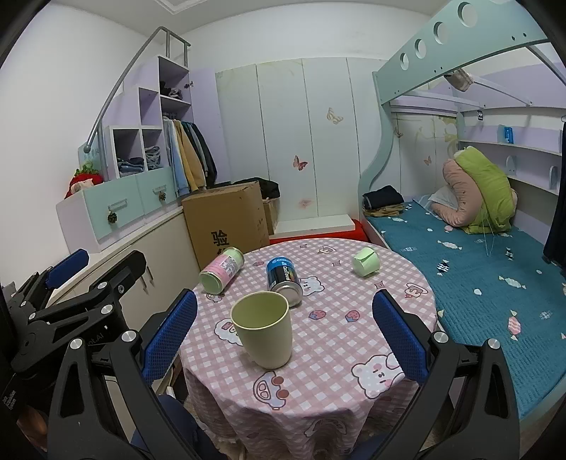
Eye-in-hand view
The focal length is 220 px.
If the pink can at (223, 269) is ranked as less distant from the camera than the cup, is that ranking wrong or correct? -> Wrong.
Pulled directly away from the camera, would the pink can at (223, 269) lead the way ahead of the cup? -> Yes.
